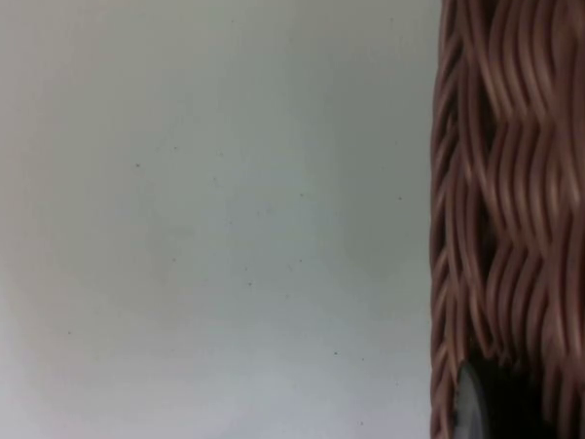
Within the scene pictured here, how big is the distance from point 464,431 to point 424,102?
0.686 feet

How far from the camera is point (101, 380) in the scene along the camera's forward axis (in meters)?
0.241

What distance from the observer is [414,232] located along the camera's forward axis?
0.302 m

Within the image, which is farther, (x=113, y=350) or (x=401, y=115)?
(x=401, y=115)

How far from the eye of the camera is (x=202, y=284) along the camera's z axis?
256mm

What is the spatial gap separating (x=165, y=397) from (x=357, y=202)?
0.124 metres

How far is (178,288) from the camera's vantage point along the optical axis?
25.2 cm

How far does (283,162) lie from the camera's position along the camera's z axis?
0.268m

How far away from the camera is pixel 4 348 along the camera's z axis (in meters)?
0.224

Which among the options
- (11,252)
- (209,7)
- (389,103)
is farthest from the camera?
(389,103)

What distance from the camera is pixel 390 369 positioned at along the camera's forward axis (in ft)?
0.993

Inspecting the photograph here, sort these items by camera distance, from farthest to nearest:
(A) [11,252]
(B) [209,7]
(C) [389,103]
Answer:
(C) [389,103] > (B) [209,7] > (A) [11,252]

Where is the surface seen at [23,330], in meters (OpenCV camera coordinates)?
(-0.102, 0.042, 0.227)

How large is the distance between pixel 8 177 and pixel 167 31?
83 millimetres

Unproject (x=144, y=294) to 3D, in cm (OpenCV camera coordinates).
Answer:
(-6.1, 3.1, 24.6)

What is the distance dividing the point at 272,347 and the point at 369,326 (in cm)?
5.3

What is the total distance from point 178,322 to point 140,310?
1.7cm

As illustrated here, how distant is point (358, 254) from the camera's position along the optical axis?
0.289m

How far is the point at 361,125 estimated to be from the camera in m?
0.284

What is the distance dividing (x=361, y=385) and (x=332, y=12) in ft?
0.585

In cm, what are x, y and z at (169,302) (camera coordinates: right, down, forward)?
(-5.2, 3.5, 25.1)

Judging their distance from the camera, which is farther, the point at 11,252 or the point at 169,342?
the point at 169,342
